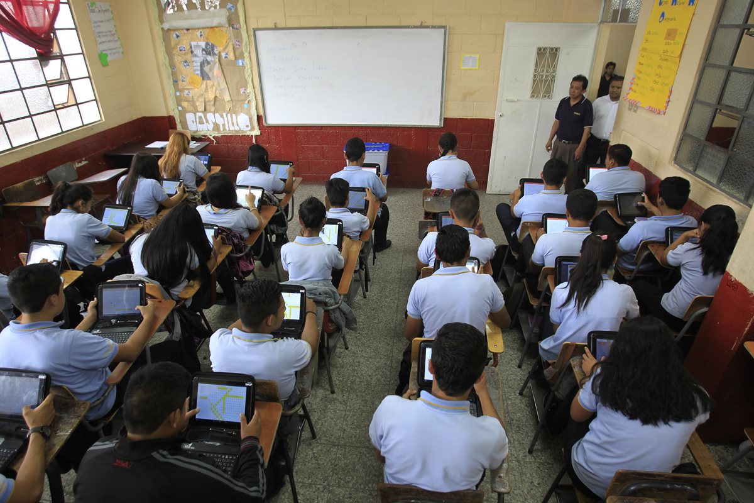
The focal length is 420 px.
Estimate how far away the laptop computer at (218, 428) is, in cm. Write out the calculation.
Edge pixels: (225, 372), (225, 471)
Physical span ≈ 38.6 cm
Span in pixels = 471 − 372 = 99 px
Depth = focal length × physical span / span in pixels = 420 × 38.6 / 99 = 163.8 cm
